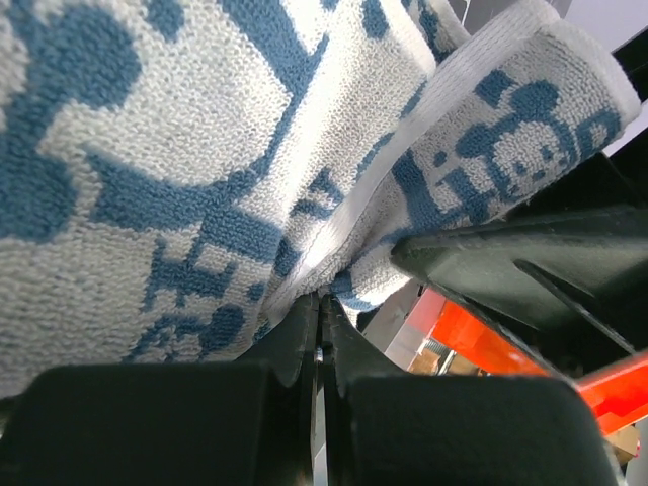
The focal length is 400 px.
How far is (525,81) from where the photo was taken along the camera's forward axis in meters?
0.117

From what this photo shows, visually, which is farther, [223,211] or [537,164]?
[537,164]

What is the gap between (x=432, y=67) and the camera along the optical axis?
135 millimetres

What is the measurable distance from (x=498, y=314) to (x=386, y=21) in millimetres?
101

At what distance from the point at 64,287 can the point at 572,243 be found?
12.3 centimetres

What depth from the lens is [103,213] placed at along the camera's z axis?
6.4 centimetres

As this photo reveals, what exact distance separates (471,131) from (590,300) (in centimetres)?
6.7

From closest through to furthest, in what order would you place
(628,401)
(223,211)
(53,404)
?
(53,404) < (223,211) < (628,401)

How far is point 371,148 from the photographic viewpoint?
13.8cm

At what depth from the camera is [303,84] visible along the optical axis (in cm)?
10.0

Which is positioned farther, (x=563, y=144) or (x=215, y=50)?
(x=563, y=144)

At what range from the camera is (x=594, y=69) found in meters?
0.109

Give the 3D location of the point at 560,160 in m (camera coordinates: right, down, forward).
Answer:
(0.071, -0.026, 0.118)

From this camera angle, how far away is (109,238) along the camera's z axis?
0.067 m

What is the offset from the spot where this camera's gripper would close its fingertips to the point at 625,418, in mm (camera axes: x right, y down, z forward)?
(433, 228, 413)

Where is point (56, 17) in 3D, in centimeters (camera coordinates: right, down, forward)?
(-3.2, -2.8, 4.7)

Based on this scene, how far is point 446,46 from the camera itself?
0.467ft

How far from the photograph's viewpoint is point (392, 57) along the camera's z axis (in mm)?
122

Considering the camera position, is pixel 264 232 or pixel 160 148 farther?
pixel 264 232

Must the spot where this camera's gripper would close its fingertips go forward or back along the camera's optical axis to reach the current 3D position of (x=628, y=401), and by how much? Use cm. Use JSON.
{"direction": "forward", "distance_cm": 41.1}

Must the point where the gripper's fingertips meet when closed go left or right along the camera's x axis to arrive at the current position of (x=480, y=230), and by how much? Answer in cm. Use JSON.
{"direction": "right", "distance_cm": 4.8}

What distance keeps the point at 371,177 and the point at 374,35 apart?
47 mm

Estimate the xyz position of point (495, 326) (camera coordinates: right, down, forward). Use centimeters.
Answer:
(5.8, 2.7, 13.5)

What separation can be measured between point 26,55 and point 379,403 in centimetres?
5.5

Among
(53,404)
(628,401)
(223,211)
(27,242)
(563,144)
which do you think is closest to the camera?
(53,404)

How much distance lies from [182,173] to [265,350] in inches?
1.60

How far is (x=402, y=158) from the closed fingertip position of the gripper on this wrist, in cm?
6.2
